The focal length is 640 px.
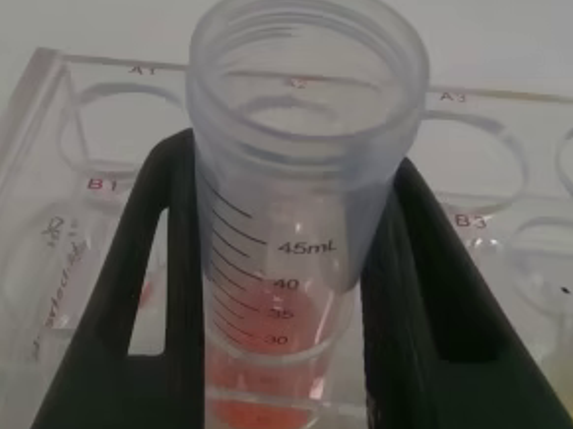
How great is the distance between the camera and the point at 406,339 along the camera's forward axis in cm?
8.7

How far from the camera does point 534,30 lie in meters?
0.291

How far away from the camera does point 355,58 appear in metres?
0.108

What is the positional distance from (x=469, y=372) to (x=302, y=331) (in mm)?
47

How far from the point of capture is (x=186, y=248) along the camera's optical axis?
0.328ft

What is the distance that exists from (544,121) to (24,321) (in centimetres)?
20.2

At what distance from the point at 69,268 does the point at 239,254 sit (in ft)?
0.346

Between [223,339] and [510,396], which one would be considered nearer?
[510,396]

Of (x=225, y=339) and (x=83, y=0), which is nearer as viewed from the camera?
(x=225, y=339)

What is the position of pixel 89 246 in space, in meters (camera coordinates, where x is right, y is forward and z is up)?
(-0.064, 0.203, -0.011)

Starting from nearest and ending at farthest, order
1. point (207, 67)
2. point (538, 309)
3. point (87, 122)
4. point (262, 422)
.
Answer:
1. point (207, 67)
2. point (262, 422)
3. point (538, 309)
4. point (87, 122)

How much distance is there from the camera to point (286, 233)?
0.105m

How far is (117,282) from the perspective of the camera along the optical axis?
3.55 inches

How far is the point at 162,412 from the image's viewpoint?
73 mm

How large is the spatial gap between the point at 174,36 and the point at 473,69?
0.127 meters

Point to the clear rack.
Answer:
(24,250)

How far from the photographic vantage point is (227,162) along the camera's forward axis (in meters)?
0.100

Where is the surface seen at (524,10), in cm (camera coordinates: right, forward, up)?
(10.8, 30.0, 9.4)
